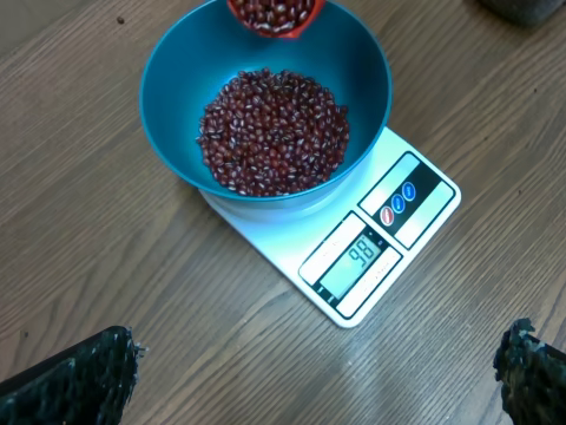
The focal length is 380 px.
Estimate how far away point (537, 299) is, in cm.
30.8
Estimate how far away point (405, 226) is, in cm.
31.0
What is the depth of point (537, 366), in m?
0.081
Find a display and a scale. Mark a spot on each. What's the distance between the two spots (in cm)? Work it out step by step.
Display: pixel (361, 254), depth ~ 30.1 cm
Scale: pixel (342, 241), depth ~ 30.2 cm
Offset across the image ~ 1.8 cm
Depth offset = 30.2 - 30.1 = 0.1 cm
Total distance = sqrt(offset across the image**2 + depth offset**2) = sqrt(1.8**2 + 0.1**2) = 1.8 cm
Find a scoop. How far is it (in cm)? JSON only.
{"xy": [290, 34], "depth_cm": 22.4}
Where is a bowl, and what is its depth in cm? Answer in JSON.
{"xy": [206, 48], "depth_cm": 29.4}
